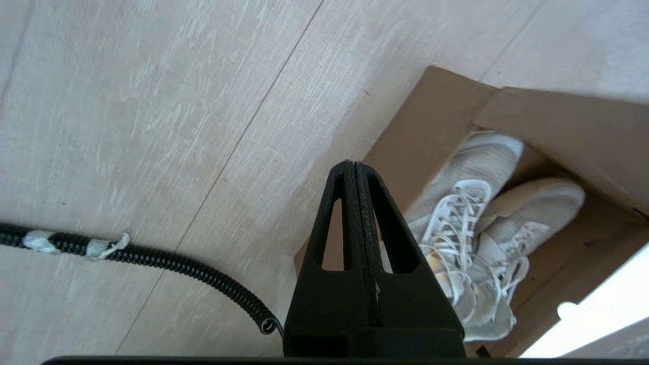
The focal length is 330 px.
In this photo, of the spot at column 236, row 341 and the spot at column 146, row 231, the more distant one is the spot at column 236, row 341.
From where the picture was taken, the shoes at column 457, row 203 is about 337 mm away.
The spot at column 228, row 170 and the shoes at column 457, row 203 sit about 246 mm from each other.
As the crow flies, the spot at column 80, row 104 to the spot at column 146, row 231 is 152 mm.
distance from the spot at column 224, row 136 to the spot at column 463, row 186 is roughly 252 mm
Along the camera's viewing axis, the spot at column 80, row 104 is 306 mm out.
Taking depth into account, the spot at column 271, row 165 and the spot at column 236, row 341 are 324 mm apart.
